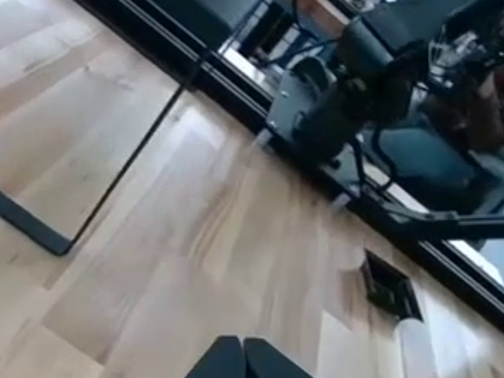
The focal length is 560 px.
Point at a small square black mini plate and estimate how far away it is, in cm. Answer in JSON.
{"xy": [391, 294], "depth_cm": 51.2}
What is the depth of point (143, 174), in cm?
41.3
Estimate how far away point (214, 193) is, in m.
0.456
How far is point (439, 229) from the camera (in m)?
0.606
